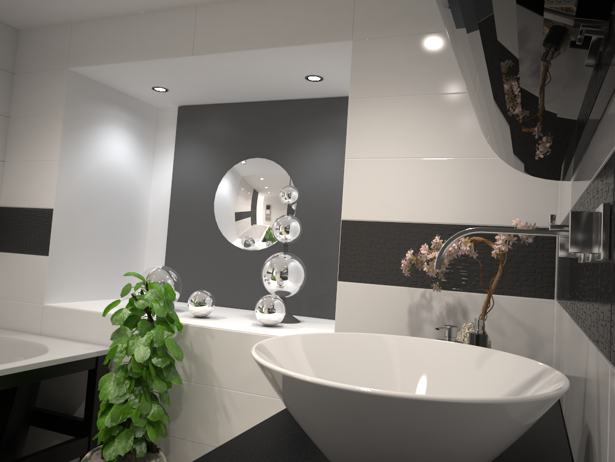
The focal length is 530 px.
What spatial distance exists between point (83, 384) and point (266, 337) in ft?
3.79

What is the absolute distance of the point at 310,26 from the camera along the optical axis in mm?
2581

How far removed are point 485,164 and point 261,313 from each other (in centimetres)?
132

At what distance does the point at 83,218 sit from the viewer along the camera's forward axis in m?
3.33

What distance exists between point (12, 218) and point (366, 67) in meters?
2.32

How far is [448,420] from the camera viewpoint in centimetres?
73

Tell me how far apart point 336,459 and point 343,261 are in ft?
5.06

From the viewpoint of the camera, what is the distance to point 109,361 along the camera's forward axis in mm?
2817

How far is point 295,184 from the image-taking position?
3439mm

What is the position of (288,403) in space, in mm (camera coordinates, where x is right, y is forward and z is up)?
(-31, 868, -309)

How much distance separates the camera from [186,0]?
2813mm

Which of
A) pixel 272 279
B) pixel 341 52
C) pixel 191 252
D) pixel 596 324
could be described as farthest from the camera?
pixel 191 252

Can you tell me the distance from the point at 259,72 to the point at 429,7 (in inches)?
41.7

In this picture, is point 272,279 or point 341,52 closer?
point 341,52

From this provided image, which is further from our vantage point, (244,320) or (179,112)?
(179,112)

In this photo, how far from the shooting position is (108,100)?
349 centimetres

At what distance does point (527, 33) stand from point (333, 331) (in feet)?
7.65

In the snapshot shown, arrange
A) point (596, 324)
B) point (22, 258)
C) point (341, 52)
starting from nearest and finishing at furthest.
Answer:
point (596, 324), point (341, 52), point (22, 258)

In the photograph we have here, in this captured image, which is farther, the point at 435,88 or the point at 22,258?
the point at 22,258

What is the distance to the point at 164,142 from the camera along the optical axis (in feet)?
12.8

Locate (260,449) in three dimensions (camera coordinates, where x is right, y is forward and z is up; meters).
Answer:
(-0.09, 1.06, -0.47)

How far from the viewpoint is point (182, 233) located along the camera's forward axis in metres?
3.74

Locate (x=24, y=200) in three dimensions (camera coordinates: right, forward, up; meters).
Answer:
(-1.70, 3.21, 0.08)
